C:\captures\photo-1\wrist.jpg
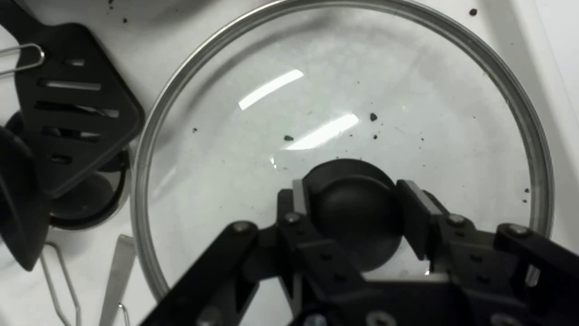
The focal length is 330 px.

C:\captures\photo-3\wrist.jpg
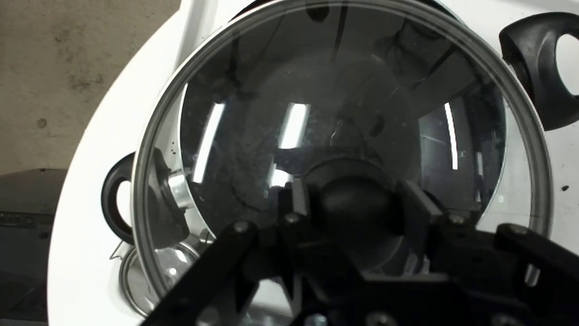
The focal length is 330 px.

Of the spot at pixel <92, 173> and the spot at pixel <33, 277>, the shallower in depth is the spot at pixel <92, 173>.
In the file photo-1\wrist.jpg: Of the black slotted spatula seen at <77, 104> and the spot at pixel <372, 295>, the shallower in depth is the spot at pixel <372, 295>.
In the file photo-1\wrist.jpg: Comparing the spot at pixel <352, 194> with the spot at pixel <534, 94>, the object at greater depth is the spot at pixel <534, 94>.
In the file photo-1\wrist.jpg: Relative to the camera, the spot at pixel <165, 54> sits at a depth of 23.9 cm.
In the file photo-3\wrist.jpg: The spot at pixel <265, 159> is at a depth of 21.0 cm.
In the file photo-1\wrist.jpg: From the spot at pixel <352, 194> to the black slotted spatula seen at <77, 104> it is 18.9 cm.
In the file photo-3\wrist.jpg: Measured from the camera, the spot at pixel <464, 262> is 9.5 cm away.
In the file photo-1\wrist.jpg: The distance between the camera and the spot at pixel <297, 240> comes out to 11.2 cm.
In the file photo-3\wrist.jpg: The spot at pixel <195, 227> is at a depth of 21.9 cm.
